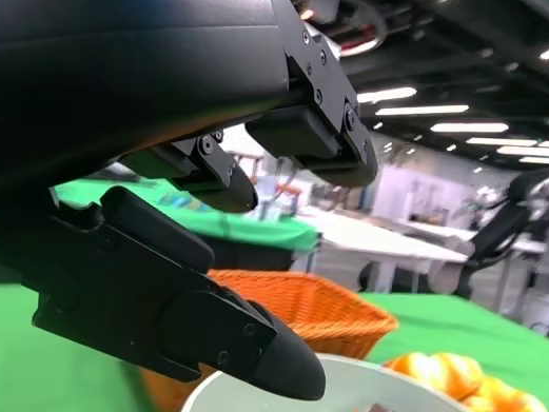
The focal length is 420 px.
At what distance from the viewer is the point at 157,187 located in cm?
118.0

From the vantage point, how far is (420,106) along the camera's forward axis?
5444 millimetres

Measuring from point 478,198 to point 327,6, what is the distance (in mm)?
2689

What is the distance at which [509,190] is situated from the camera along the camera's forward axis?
2013mm

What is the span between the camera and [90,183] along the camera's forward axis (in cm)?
102.4

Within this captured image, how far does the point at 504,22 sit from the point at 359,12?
1.58 metres

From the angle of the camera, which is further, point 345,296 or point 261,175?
point 261,175

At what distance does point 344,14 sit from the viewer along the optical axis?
459.5cm

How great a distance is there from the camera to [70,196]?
2.906ft

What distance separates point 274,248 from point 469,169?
17.062 ft

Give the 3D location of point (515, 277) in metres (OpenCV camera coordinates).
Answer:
(1.833, 0.545, 3.007)

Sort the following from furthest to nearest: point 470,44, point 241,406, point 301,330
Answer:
point 470,44 > point 301,330 > point 241,406

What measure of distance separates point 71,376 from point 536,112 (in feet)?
22.45

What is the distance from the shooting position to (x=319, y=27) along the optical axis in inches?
189.21

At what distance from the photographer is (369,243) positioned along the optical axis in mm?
1309

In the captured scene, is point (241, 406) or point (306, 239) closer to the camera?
point (241, 406)

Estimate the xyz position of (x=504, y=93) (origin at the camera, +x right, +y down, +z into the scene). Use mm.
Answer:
(3247, -1595, 5626)

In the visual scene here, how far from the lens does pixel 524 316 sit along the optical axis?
2.42 meters

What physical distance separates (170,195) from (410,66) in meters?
4.96

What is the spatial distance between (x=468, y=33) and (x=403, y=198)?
7.059ft

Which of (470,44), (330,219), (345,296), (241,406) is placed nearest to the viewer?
(241,406)

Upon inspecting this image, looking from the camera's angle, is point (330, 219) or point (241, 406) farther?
point (330, 219)

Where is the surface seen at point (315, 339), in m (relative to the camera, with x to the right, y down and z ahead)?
(0.039, 0.125, 0.383)
